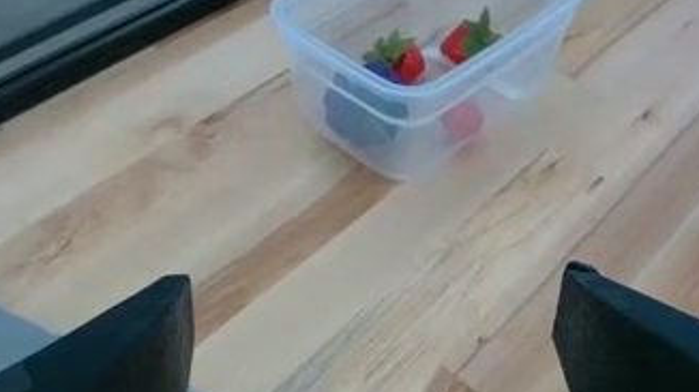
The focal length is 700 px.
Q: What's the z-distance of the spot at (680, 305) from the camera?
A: Depth: 14.2 inches.
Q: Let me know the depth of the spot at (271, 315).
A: Close to 13.8 inches.
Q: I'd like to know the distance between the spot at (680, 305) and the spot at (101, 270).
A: They're about 11.8 inches apart.
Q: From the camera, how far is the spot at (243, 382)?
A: Depth: 12.8 inches.
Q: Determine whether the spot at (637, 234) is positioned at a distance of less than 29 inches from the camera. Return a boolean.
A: True
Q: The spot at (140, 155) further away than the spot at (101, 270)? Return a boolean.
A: True
